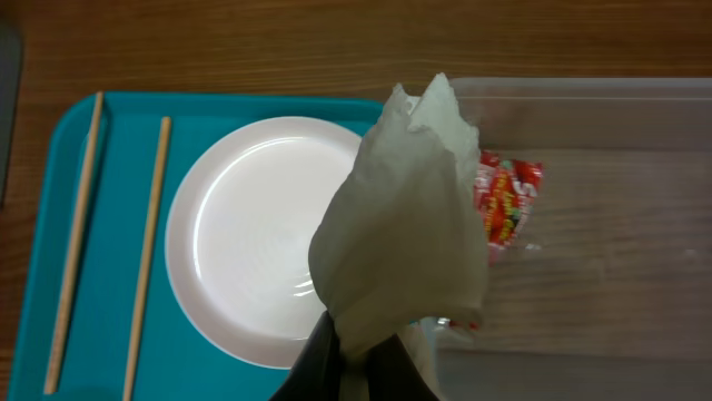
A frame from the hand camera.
| pixel (698, 165) / pixel (28, 342) distance (metres) | 0.54 |
| pixel (561, 154) / pixel (30, 350) distance (metres) | 0.44 |
| pixel (285, 359) / pixel (115, 143) distance (metres) | 0.23 |
